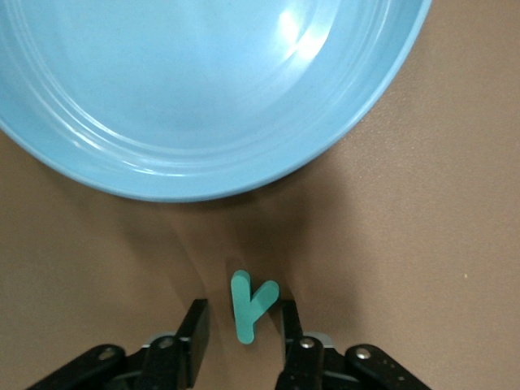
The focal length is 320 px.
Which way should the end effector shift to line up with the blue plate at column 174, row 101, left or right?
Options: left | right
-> left
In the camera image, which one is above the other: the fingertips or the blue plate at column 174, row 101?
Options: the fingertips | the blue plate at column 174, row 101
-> the blue plate at column 174, row 101
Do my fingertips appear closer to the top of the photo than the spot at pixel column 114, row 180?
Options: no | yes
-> no
